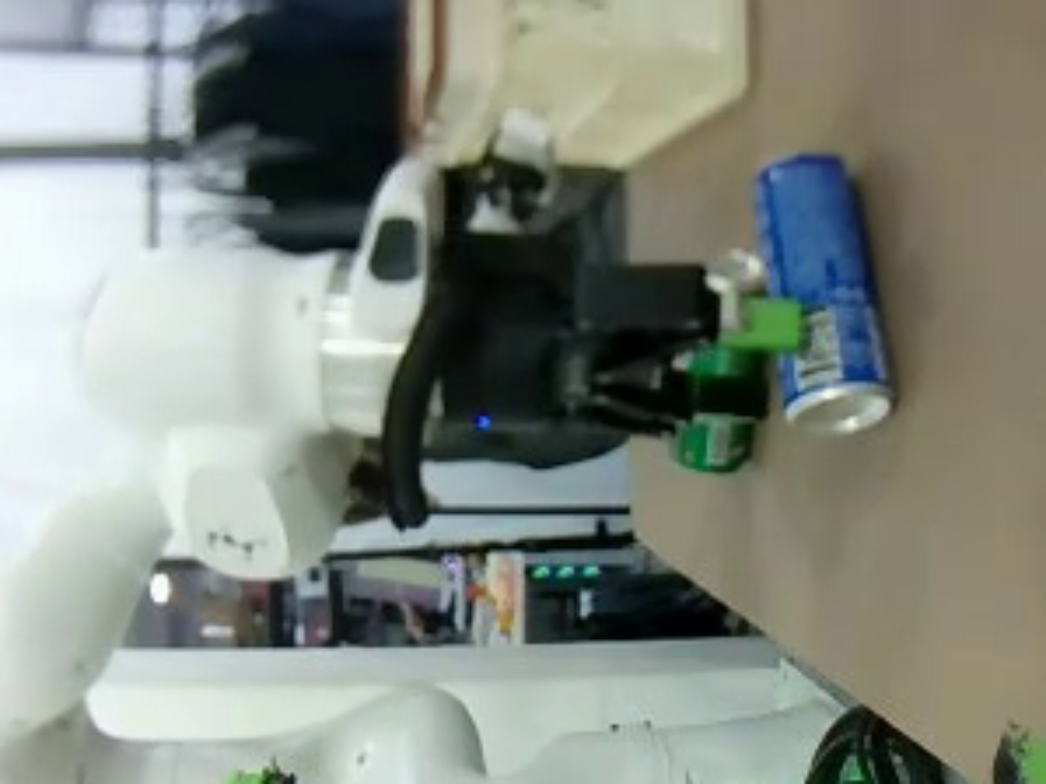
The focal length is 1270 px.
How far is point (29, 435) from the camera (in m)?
2.30
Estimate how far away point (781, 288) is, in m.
0.61
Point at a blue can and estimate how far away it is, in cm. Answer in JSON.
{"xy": [837, 393], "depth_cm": 57.2}
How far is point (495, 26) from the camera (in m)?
0.76
